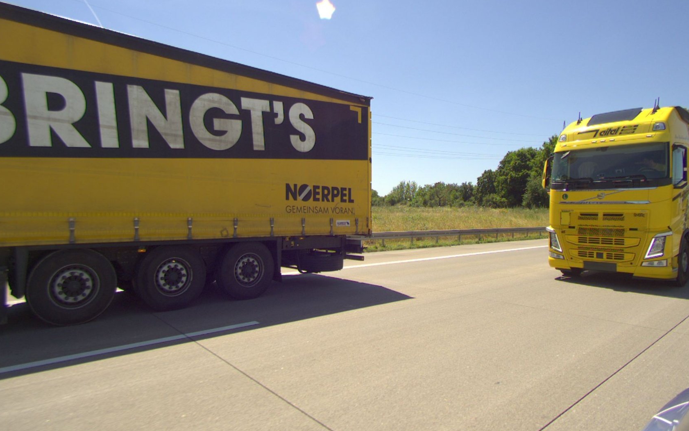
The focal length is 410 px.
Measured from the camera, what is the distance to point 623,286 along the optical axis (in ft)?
28.0

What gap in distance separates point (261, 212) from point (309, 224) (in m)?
1.13

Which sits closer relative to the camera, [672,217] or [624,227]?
[672,217]

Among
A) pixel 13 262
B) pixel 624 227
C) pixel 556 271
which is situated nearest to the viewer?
pixel 13 262

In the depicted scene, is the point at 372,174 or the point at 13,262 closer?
the point at 13,262

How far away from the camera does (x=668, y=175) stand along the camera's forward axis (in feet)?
27.1

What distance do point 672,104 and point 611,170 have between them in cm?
223

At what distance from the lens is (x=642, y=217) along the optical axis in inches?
334

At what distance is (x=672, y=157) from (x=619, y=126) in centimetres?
118

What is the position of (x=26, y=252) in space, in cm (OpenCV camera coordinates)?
(-431, 48, 546)

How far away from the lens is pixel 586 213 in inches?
367

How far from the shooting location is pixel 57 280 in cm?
577

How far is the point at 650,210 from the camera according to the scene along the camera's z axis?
836cm

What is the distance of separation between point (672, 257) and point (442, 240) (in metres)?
12.5

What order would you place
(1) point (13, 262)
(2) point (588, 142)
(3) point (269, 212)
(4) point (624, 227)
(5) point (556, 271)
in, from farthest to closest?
(5) point (556, 271), (2) point (588, 142), (4) point (624, 227), (3) point (269, 212), (1) point (13, 262)

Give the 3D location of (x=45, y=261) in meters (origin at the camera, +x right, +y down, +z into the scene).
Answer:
(-4.16, 0.62, 5.61)

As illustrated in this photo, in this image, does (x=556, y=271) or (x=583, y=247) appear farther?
(x=556, y=271)

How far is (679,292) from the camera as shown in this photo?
7.79 meters

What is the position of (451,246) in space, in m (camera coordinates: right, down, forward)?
(4.92, 1.36, 18.71)

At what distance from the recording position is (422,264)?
1201cm

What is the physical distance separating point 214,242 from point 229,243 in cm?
26

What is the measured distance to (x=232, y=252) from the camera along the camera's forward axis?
745 centimetres

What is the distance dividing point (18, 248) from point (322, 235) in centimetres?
521
